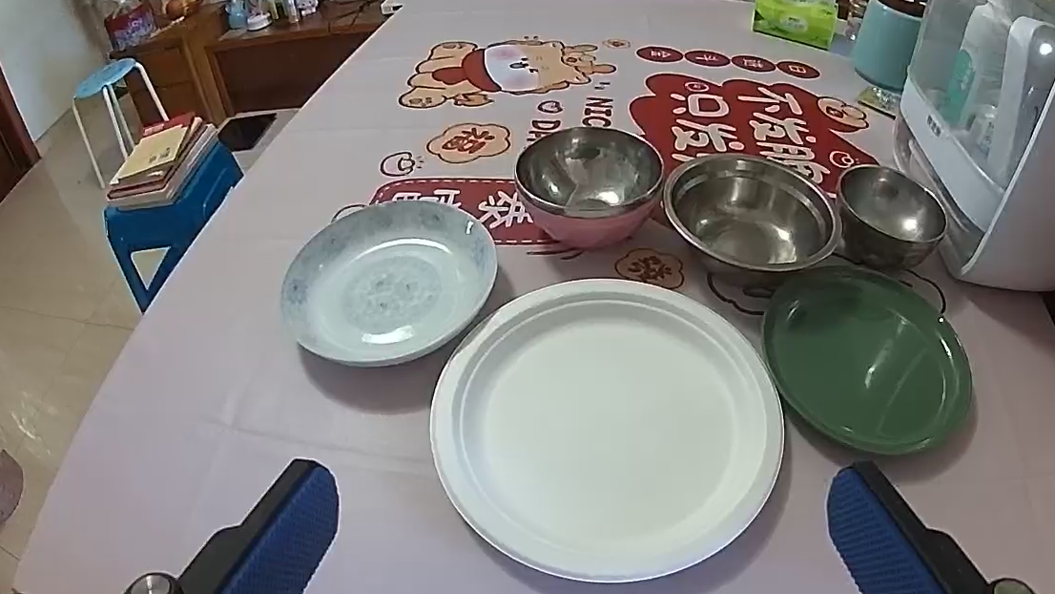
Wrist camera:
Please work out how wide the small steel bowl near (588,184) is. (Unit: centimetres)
12 centimetres.

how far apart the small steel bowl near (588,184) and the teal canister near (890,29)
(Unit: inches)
22 inches.

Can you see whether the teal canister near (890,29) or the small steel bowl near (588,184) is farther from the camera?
The teal canister.

